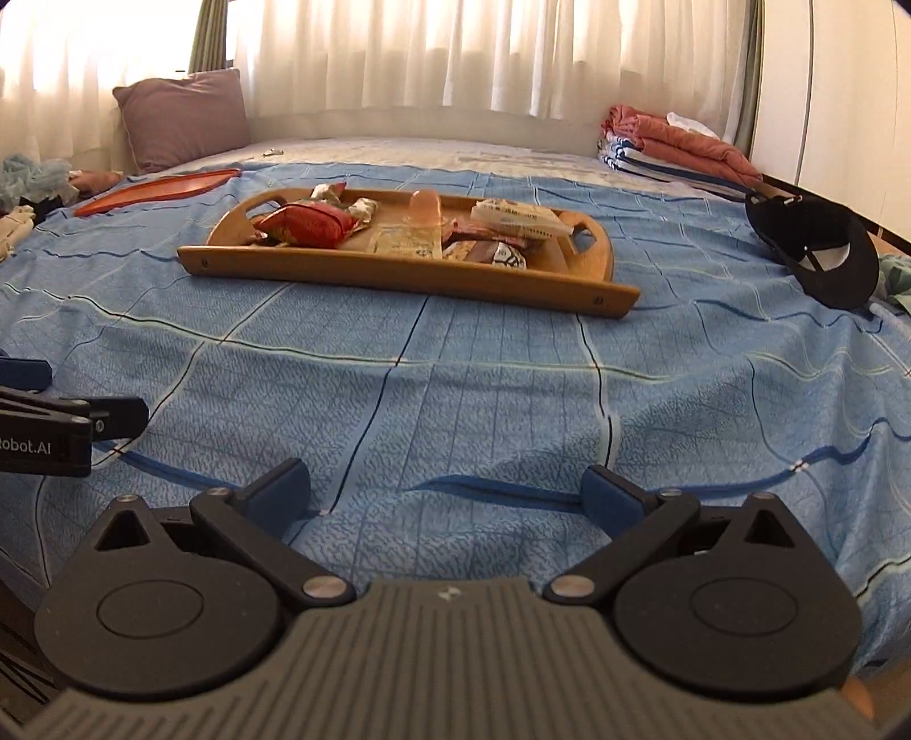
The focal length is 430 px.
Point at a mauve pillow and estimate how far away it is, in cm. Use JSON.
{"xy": [185, 117], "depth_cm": 113.7}
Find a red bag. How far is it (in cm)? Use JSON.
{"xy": [308, 225], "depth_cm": 31.7}
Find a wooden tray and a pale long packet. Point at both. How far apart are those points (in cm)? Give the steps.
Wooden tray: at (399, 274), depth ≈ 29.4 cm
Pale long packet: at (521, 220), depth ≈ 36.4 cm
Difference across the image ≈ 12.0 cm
Depth difference = 36.4 − 29.4 = 7.0 cm
Total distance = √(difference across the image² + depth difference²) = √(12.0² + 7.0²) = 13.9 cm
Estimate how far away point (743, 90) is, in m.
1.181
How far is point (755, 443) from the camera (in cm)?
17.2
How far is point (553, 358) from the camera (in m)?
0.235
